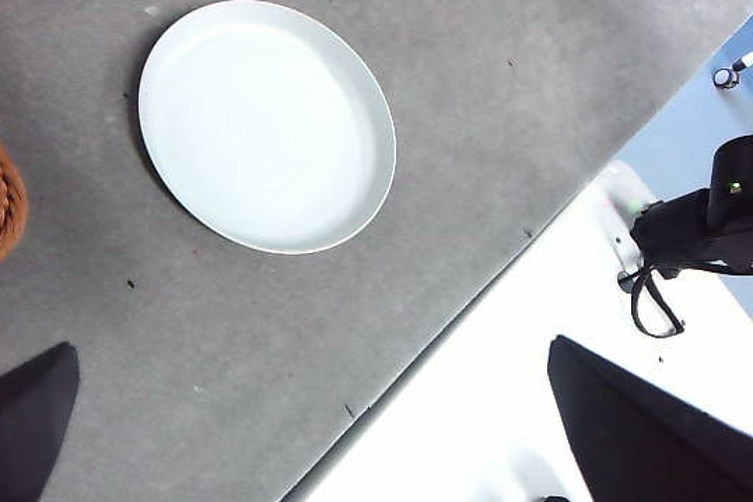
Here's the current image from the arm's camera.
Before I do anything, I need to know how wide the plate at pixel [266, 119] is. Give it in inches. 7.4 in
